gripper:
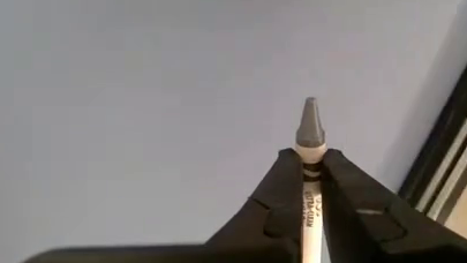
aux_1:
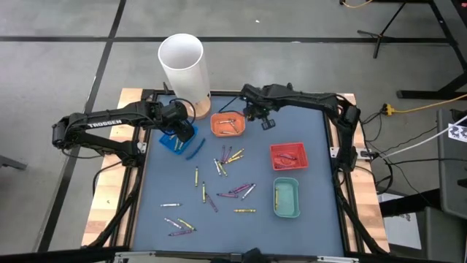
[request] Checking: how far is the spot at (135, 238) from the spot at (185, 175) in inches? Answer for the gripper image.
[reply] 1.7
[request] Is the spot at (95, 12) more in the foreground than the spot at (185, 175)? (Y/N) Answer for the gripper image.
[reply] Y
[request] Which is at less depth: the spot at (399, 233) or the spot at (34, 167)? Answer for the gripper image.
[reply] spot at (399, 233)
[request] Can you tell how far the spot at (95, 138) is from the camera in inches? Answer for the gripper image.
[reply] 7.1
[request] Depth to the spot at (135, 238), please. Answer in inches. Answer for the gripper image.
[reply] 8.3
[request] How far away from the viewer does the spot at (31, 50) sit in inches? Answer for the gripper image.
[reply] 6.2
